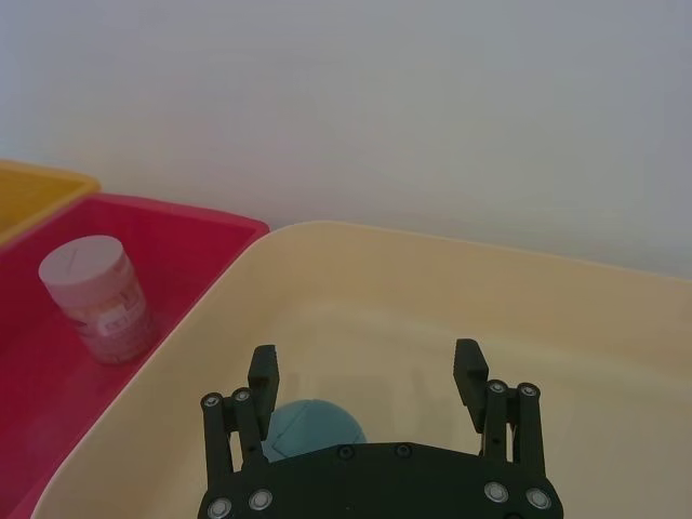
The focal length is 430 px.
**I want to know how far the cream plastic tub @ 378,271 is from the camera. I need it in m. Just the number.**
0.267

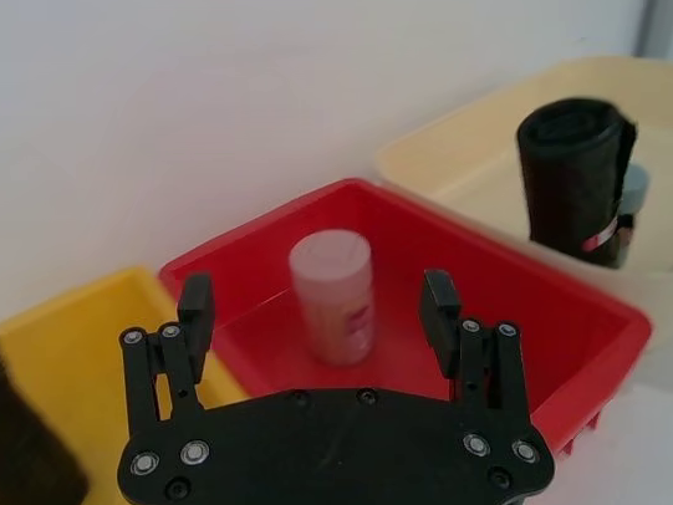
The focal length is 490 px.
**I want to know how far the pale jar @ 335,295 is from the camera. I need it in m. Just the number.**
0.293

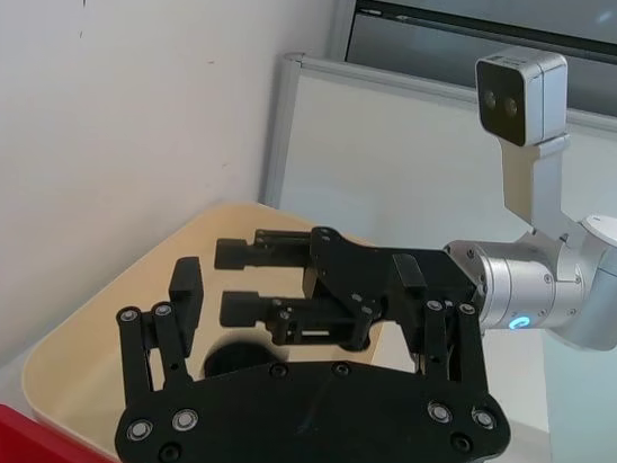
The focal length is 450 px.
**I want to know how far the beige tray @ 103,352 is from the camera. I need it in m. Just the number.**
0.413

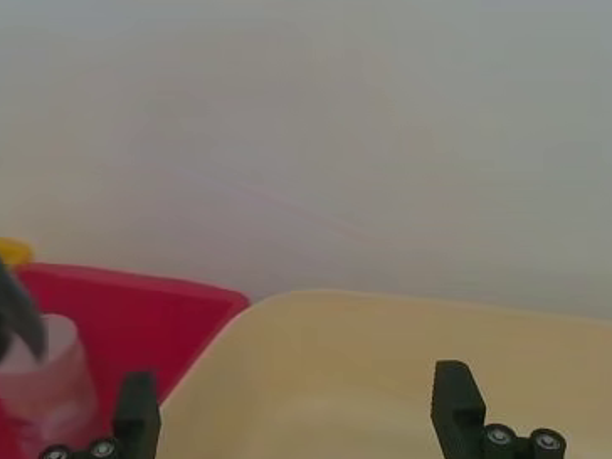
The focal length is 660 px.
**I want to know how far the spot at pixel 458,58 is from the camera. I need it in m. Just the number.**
0.318

